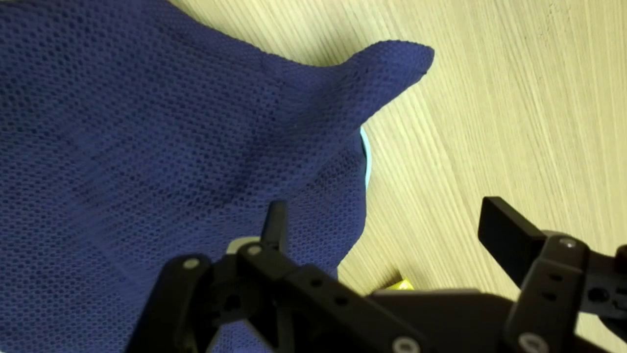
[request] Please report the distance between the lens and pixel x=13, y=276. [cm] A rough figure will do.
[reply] 28 centimetres or so.
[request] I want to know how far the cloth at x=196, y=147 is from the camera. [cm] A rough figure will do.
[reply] The cloth at x=196, y=147 sits about 24 centimetres away.
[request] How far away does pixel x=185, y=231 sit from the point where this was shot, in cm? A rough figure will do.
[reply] About 26 centimetres.
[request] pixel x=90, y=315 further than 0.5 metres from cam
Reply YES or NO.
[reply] NO
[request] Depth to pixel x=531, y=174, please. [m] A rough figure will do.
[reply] Pixel x=531, y=174 sits about 0.37 metres away.
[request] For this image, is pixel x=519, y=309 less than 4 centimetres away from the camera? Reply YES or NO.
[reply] NO
